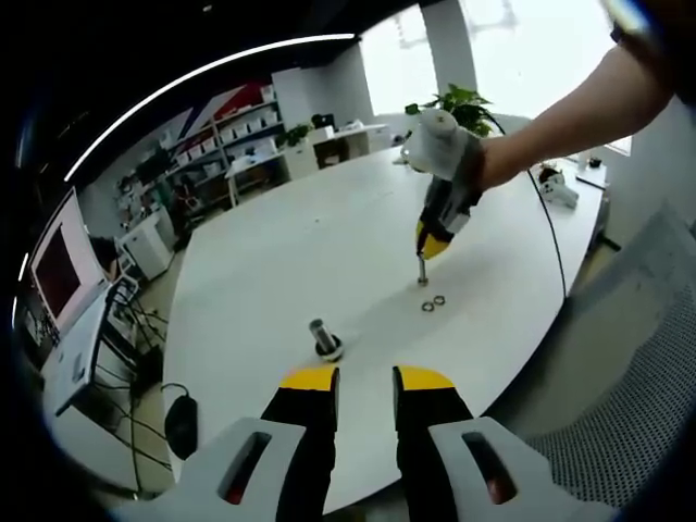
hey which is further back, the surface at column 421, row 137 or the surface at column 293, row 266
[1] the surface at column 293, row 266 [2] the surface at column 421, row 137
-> 1
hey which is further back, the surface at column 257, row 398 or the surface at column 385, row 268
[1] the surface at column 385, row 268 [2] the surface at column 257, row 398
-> 1
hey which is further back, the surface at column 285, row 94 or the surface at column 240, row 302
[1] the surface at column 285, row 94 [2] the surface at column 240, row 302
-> 1
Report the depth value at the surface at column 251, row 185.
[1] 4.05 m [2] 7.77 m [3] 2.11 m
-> 1
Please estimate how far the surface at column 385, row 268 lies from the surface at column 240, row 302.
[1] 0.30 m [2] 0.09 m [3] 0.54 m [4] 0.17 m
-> 1
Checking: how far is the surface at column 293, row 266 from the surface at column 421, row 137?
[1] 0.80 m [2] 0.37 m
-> 2
